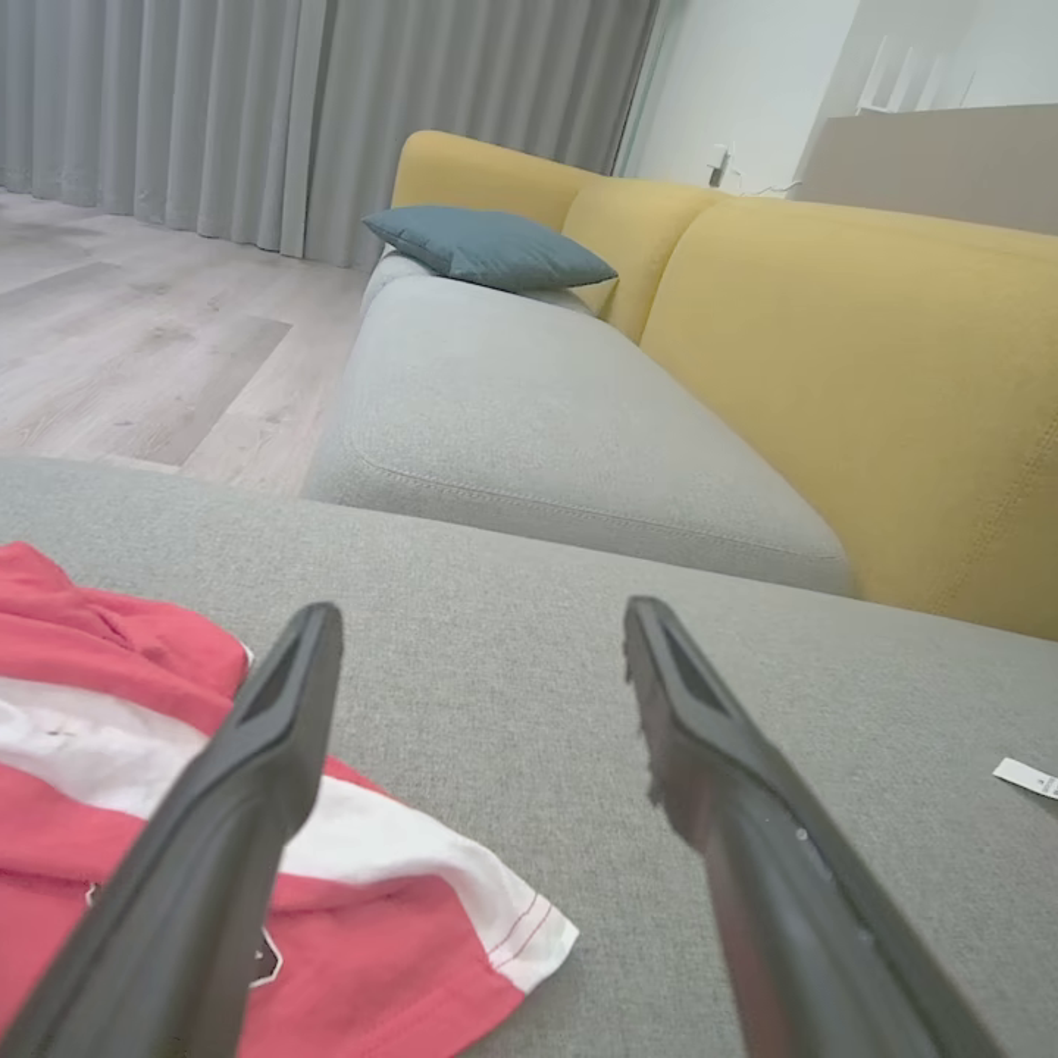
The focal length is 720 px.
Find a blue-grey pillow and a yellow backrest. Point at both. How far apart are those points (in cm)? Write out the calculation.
Blue-grey pillow: pixel (487, 247), depth ≈ 161.9 cm
Yellow backrest: pixel (1023, 398), depth ≈ 63.0 cm
Gap across the image ≈ 73.3 cm
Depth gap = 161.9 - 63.0 = 98.9 cm
Total distance = √(gap across the image² + depth gap²) = √(73.3² + 98.9²) = 123.1 cm
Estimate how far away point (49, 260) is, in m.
2.319
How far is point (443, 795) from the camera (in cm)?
26.2
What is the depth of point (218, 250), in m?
3.152
